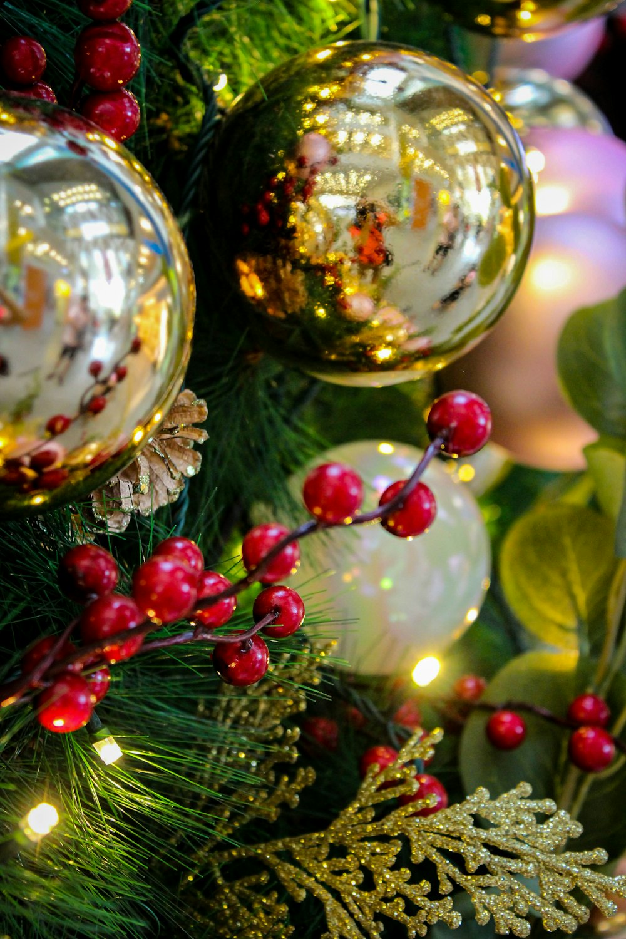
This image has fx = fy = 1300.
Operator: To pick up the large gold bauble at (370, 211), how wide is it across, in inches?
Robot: 3.9 in
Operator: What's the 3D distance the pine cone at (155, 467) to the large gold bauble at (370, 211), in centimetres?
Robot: 9.5 cm
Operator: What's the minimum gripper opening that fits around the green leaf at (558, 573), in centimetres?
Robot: 4.5 cm
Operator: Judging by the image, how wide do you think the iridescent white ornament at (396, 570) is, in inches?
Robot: 3.4 in
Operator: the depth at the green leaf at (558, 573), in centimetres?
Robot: 51.4 cm
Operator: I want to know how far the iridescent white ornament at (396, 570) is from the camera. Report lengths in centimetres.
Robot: 48.7 cm
